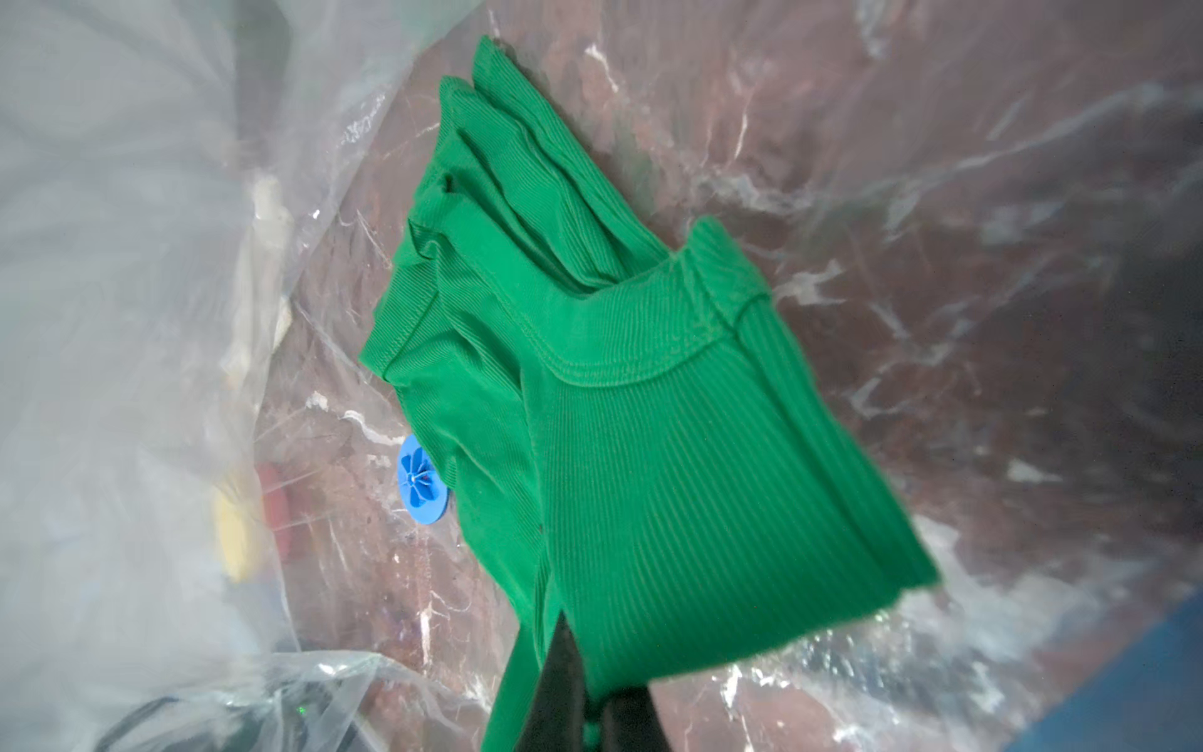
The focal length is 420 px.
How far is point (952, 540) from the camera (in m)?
0.120
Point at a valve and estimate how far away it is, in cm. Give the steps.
Position in the image: (420, 480)
Edge pixels: (399, 452), (439, 519)
Span in the image = √((439 - 399)² + (519 - 452)²) = 78 px
Actual span ≈ 5.3 cm
Distance = focal length × actual span / span in the image = 420 × 5.3 / 78 = 28.5 cm
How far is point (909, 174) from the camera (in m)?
0.122
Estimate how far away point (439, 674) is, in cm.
27.9
